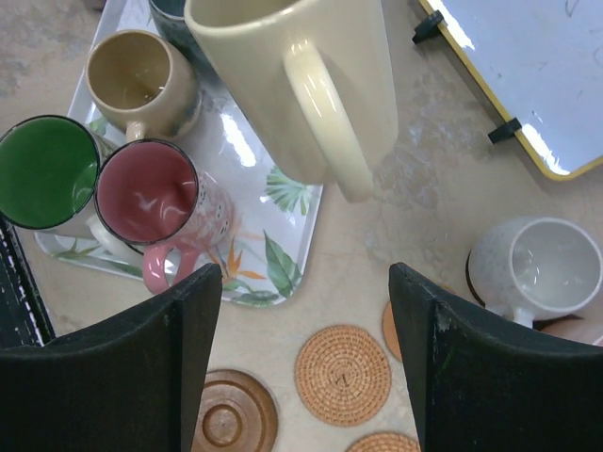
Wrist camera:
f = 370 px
Treated as a south-up map, would the off-white cup located at (304, 65) lie to the south of the speckled off-white ceramic mug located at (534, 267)?
Answer:
Yes.
Would nudging the speckled off-white ceramic mug leftward in the camera's view give it more room from the off-white cup located at (304, 65)?
Answer:
No.
Hit the speckled off-white ceramic mug sideways toward the nearest side edge of the frame. Which way is that, right or left?
Answer:
Right.
If a sheet were pulled sideways across the picture so it covered the pink cup located at (160, 204) before the off-white cup located at (304, 65), which side would it come from, right or left?
Answer:
Left.
First claim: the speckled off-white ceramic mug is nearer the camera than the off-white cup located at (304, 65). Second claim: the off-white cup located at (304, 65) is nearer the camera than the speckled off-white ceramic mug. Which is false, the first claim or the second claim?
Answer:
The first claim.
